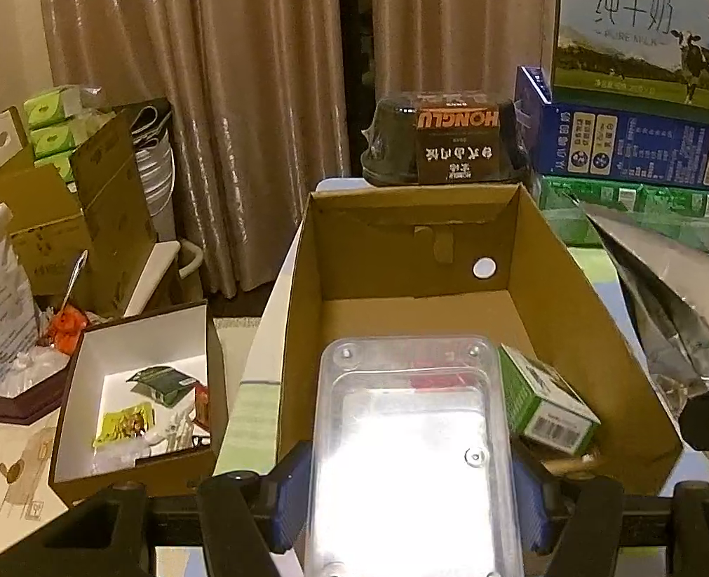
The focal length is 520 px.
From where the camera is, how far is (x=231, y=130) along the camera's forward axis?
62.88 inches

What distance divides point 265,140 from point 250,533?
1.691 meters

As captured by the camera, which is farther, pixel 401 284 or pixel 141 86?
pixel 141 86

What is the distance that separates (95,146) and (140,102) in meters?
0.624

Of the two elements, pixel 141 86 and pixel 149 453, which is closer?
pixel 149 453

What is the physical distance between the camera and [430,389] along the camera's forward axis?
0.140 m

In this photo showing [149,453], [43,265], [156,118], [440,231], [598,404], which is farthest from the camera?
[156,118]

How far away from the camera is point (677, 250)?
157mm

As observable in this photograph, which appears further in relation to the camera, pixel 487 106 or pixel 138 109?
pixel 138 109

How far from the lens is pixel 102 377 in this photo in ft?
2.819

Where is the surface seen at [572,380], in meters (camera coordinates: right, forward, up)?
(0.170, 0.379, -0.071)

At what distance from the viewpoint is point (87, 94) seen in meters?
1.189

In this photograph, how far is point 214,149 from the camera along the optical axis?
1647 mm

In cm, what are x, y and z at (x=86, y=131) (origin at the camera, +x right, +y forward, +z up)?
(-69.4, 117.7, 40.6)

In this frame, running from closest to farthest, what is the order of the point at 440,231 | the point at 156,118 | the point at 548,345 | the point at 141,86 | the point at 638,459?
the point at 638,459 → the point at 548,345 → the point at 440,231 → the point at 156,118 → the point at 141,86

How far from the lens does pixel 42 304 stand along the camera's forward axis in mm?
1021

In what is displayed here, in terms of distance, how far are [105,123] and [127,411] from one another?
2.566 ft

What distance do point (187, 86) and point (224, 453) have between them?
1.380 metres

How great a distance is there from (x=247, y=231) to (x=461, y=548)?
1.741 metres

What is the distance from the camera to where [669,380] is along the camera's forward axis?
6.29 inches

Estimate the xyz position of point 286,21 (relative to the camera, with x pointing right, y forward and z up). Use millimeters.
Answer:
(-220, 1418, 799)

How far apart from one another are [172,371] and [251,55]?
3.489 feet

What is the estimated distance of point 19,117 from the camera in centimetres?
119.7
